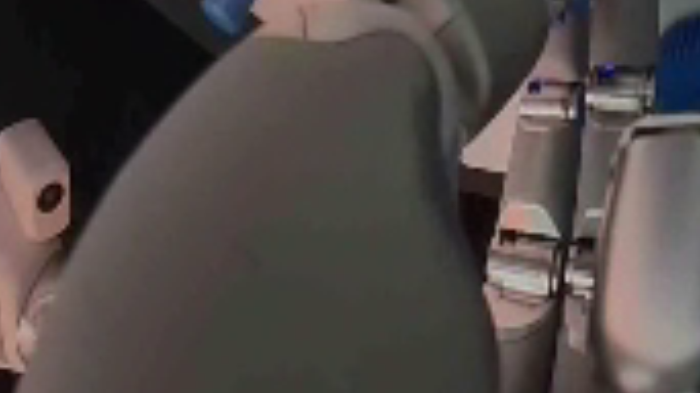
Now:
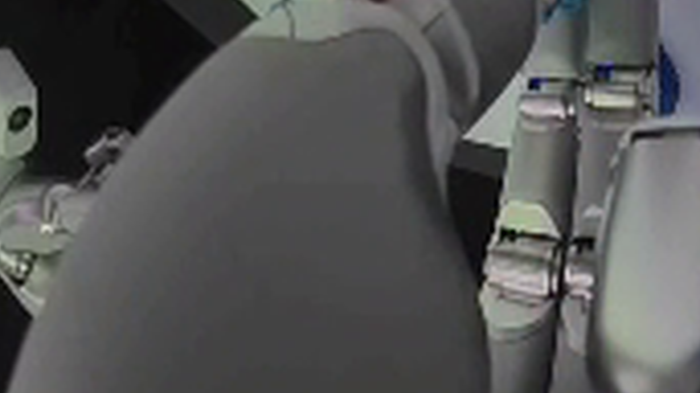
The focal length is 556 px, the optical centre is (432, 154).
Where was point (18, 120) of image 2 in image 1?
[48, 199]
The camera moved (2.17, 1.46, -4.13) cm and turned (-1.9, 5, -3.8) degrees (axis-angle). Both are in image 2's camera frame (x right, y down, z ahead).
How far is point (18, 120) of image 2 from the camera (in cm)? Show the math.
In image 1: (48, 199)
Lens distortion: too large to triangulate
Depth ≈ 30.4 cm
